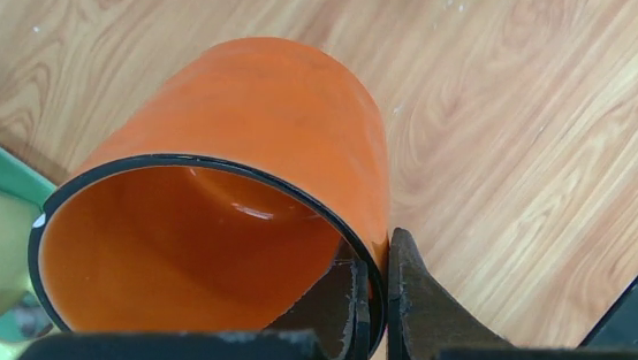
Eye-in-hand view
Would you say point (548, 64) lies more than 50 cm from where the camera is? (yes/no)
no
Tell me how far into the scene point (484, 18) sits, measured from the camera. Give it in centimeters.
It's about 28.1 cm away.
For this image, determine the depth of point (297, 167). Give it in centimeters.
I'd estimate 11.1 cm.
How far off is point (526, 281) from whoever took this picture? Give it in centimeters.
The depth is 31.7 cm.
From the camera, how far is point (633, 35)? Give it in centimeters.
That's 27.5 cm.
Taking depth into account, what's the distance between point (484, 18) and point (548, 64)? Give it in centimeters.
Approximately 4.8 cm.
